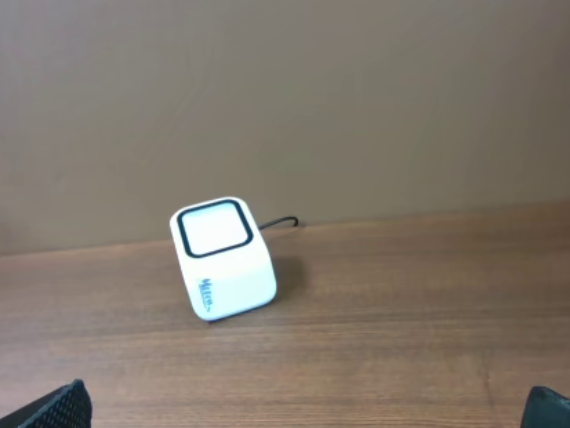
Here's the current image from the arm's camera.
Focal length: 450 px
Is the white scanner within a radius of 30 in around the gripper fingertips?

Yes

